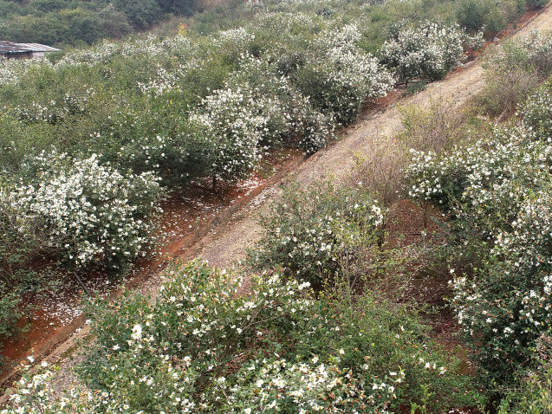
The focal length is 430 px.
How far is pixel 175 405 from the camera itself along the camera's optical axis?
4762mm

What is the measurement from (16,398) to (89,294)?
7.09m

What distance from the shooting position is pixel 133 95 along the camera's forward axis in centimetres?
1735

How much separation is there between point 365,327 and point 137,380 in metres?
2.98

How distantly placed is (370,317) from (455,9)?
2579cm

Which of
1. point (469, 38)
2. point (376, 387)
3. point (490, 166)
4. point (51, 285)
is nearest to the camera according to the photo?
point (376, 387)

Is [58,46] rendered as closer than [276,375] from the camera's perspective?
No

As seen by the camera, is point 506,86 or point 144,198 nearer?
point 144,198

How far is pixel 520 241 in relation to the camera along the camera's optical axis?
6.57m

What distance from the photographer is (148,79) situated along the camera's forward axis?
66.2 feet

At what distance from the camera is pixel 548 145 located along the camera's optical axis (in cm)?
933

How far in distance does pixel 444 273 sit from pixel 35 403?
25.2 feet

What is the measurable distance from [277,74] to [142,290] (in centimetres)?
1238

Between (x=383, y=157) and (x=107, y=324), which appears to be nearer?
(x=107, y=324)

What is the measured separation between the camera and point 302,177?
49.6 feet

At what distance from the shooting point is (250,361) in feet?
19.5

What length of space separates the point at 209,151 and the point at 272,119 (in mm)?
3746

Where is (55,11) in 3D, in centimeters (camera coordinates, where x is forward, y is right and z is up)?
(5356, -2448, 2203)

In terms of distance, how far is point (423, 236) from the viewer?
977cm

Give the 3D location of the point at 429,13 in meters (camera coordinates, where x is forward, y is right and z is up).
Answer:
(26.12, 9.58, 12.07)

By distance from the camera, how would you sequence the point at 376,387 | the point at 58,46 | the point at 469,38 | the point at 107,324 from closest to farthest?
the point at 376,387 < the point at 107,324 < the point at 469,38 < the point at 58,46

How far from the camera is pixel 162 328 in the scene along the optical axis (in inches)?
240

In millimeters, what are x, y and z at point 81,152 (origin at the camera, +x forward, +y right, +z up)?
(12996, -5292, 1494)
